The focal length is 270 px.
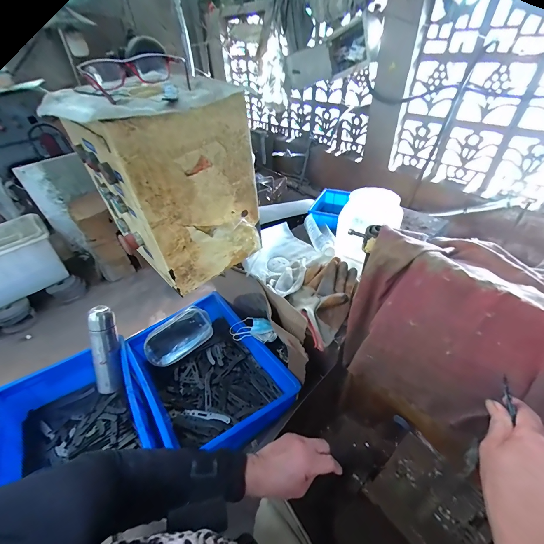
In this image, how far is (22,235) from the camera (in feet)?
5.293

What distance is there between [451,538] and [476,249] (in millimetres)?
463

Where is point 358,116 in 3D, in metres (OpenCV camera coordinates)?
(0.758, -1.366, 2.368)

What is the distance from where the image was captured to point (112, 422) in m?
0.685

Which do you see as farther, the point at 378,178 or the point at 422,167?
the point at 378,178

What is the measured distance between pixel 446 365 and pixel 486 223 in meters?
1.950

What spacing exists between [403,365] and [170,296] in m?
1.795

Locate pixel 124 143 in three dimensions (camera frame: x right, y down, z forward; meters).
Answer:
(-0.169, -0.147, 0.308)

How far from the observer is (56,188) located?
1.698 meters

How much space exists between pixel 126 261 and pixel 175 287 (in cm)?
170.2

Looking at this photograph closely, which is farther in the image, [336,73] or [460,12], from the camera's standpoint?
[336,73]

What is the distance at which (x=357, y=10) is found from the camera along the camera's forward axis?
1.913 m

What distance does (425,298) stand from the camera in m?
0.413

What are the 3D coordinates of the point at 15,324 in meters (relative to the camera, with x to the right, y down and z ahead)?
(-1.630, 0.337, 1.717)

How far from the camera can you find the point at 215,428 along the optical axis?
0.647m

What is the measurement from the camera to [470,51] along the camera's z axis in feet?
5.510

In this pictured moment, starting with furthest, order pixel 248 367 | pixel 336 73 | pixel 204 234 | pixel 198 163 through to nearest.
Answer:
pixel 336 73 > pixel 248 367 > pixel 204 234 > pixel 198 163

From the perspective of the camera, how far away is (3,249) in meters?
1.579

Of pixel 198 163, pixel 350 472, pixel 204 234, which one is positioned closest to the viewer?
pixel 198 163

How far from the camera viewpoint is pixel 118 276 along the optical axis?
1941 mm

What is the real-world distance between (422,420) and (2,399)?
92.2 cm

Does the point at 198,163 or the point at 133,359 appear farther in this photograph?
the point at 133,359

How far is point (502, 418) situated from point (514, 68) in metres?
2.154
